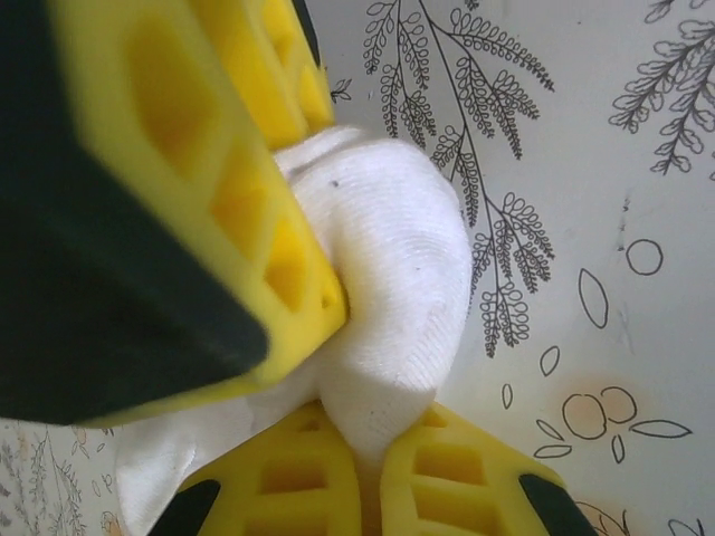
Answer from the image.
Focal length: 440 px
In camera coordinates, point (560, 189) has a depth of 8 centimetres.
The z-distance from the camera to point (644, 269) is 8 centimetres.
The depth of point (555, 415) is 9 centimetres.
Point (541, 179) has a depth from the camera of 9 centimetres.
